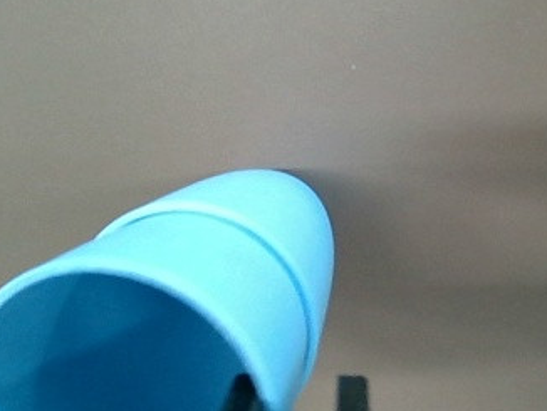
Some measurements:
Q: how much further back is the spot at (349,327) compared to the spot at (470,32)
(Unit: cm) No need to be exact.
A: 5 cm
